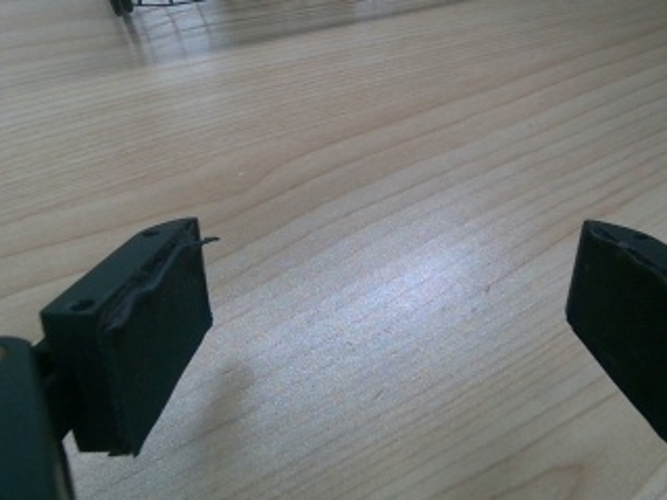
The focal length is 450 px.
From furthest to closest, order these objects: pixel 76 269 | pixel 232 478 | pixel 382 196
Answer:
pixel 382 196
pixel 76 269
pixel 232 478

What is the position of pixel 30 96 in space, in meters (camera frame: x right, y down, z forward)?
(-0.112, -0.057, 0.173)

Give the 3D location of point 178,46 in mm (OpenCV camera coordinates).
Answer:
(-65, -86, 194)

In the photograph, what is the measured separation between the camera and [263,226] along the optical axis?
0.498 ft

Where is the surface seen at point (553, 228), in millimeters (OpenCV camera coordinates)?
(80, -8, 160)

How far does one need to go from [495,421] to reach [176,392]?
88 millimetres

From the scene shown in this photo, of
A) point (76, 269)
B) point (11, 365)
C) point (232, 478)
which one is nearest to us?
point (11, 365)

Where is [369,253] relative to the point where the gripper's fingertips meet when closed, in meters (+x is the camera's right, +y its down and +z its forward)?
(-0.004, -0.001, 0.038)

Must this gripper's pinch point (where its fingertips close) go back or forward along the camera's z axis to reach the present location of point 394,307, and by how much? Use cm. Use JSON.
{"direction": "forward", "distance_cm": 2.9}

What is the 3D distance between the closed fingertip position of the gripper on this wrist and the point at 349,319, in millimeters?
34

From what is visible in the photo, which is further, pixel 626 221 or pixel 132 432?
pixel 626 221

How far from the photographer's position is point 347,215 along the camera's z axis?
156 mm

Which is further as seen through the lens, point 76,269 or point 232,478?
point 76,269

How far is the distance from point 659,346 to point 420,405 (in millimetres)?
66

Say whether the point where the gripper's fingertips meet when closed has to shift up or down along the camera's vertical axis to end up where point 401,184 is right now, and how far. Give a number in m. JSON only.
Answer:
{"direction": "up", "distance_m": 0.026}

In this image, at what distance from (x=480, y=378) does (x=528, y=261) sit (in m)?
0.05

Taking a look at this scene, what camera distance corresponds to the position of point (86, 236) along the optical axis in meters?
0.14

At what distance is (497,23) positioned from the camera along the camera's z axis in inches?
8.78

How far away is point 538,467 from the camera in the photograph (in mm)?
118

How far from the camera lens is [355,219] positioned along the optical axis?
0.510 feet

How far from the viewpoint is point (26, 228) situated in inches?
5.72

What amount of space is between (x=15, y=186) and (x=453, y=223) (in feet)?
0.48

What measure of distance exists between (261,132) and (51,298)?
8.9 cm

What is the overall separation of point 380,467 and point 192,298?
0.07 metres

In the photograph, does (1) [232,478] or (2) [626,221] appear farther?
(2) [626,221]

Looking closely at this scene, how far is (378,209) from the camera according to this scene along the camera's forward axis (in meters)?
0.16

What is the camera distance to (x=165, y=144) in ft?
0.55
